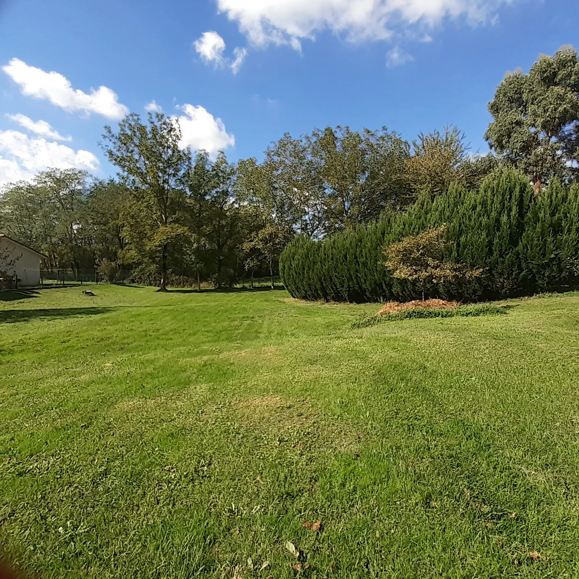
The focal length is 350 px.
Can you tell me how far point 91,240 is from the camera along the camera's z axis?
126 feet

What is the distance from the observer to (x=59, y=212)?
3956cm

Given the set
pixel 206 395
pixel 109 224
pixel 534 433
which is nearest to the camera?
pixel 534 433

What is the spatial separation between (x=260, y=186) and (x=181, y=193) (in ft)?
24.3

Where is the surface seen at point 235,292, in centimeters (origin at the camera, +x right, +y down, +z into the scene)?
(-398, 18, 2548)

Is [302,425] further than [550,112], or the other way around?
[550,112]

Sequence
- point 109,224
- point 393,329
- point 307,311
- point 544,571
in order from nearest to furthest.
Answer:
point 544,571, point 393,329, point 307,311, point 109,224

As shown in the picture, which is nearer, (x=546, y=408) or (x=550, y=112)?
(x=546, y=408)

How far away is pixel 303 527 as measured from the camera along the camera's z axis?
2.17 metres

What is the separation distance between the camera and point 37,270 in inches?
1142

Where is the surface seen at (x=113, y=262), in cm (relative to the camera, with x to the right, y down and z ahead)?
(-1717, -261, 3341)

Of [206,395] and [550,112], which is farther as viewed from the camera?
[550,112]

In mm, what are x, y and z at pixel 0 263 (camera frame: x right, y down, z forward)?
(-20179, -1853, 23912)

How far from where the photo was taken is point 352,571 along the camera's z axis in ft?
6.14

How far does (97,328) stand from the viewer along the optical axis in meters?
9.76

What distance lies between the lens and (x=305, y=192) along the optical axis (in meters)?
24.6

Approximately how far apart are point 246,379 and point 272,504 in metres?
2.45

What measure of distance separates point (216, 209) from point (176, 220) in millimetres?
3346

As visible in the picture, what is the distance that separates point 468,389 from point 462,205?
29.4 ft

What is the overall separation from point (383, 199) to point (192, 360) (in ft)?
72.3

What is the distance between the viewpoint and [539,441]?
9.71 feet

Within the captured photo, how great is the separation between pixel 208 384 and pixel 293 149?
2283 cm

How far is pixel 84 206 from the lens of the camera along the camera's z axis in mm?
37660
